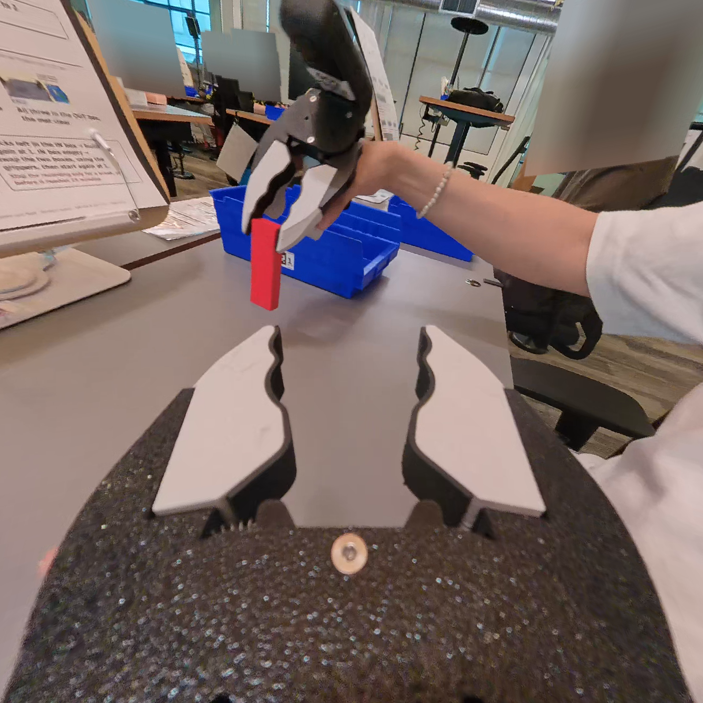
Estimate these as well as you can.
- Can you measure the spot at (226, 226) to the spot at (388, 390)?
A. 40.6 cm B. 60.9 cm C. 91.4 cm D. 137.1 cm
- A.
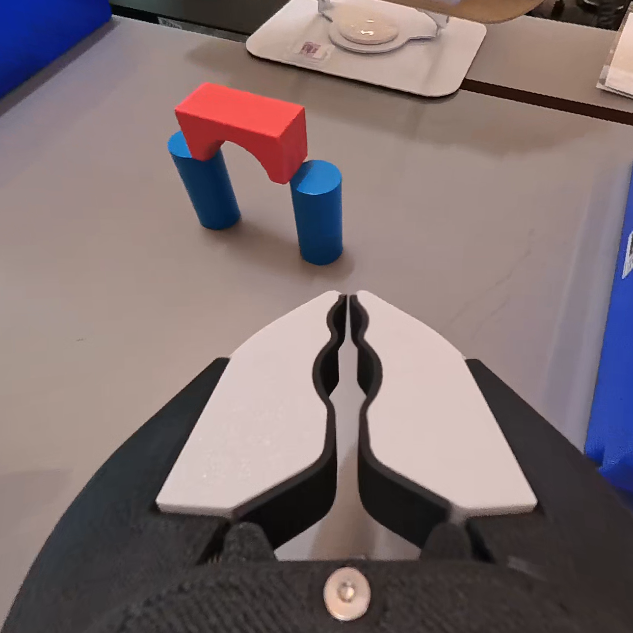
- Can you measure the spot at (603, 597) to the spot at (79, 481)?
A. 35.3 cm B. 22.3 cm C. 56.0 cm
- B.
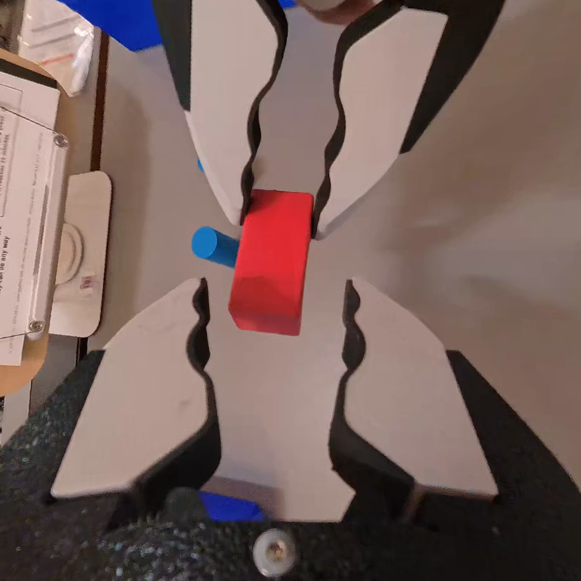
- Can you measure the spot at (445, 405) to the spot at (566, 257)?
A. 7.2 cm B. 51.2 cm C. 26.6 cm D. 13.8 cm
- C.
